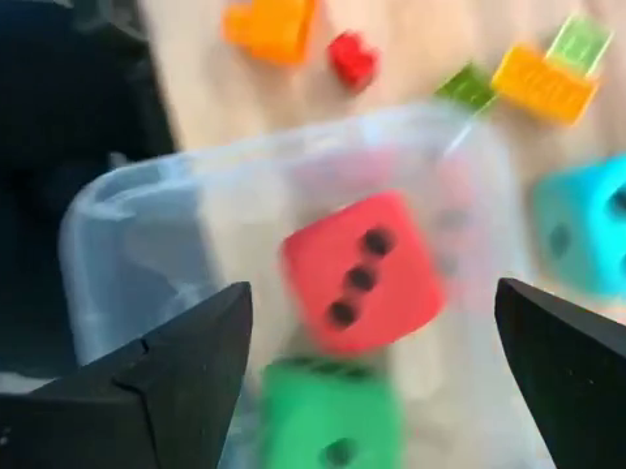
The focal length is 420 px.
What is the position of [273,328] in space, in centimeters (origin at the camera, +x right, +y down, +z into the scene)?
(-3.0, 7.3, 33.3)

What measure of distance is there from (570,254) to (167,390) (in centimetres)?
26.0

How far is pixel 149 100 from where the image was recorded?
34.0 cm

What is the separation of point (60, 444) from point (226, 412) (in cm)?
4.8

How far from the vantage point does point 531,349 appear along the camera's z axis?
86 millimetres

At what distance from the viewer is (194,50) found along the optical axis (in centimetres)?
33.4

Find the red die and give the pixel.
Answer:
(365, 272)

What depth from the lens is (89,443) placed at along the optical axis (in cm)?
4.9

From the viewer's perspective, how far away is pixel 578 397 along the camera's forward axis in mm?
72

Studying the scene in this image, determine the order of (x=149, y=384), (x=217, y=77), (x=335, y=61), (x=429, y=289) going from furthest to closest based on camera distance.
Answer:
(x=217, y=77)
(x=335, y=61)
(x=429, y=289)
(x=149, y=384)

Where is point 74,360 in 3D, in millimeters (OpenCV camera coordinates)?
(-326, 173, 605)

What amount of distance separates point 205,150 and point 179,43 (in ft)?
0.28

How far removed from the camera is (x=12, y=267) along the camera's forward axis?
0.57 metres

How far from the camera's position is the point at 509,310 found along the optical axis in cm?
9.6

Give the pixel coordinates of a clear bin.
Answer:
[124,207]

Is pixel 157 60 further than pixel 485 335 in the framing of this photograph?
Yes

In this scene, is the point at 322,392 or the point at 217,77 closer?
the point at 322,392

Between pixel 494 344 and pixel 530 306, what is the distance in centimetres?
24.9

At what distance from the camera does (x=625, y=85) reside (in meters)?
0.29
